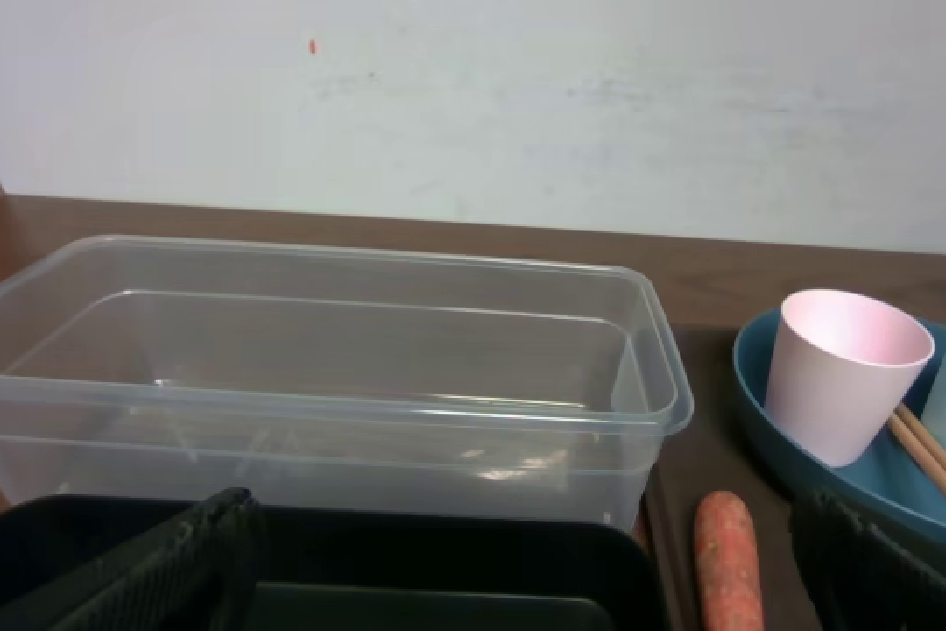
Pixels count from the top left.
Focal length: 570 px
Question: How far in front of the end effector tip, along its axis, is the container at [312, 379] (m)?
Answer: Estimated 0.235 metres.

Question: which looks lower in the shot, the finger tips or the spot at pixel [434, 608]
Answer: The spot at pixel [434, 608] is lower in the shot.

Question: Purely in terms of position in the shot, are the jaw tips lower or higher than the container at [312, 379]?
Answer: The jaw tips are lower in the shot.

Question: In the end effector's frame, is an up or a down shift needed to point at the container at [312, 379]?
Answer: Move the gripper down.

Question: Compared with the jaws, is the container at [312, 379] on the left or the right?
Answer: Left, that's it.

